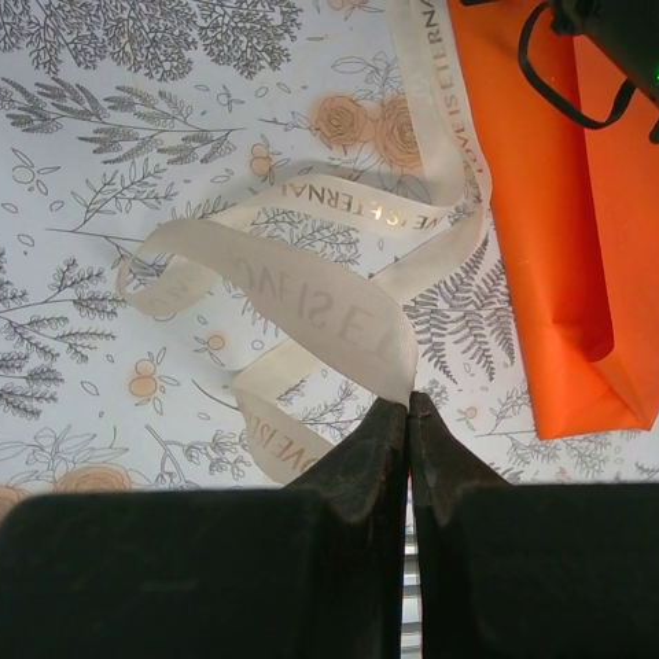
[request] Given the floral cloth @ <125, 116> and the orange paper @ <610, 234>, which one is farther from the end-effector's fingertips?
[reply] orange paper
[request] Is the curling cream-white ribbon @ <345, 321> offset from the gripper's forward axis by more than 0.93 centimeters?
[reply] yes
[request] The curling cream-white ribbon @ <345, 321> doesn't move, so does the orange paper @ <610, 234> have to travel farther from the camera or closer to the camera to get to it?
[reply] closer
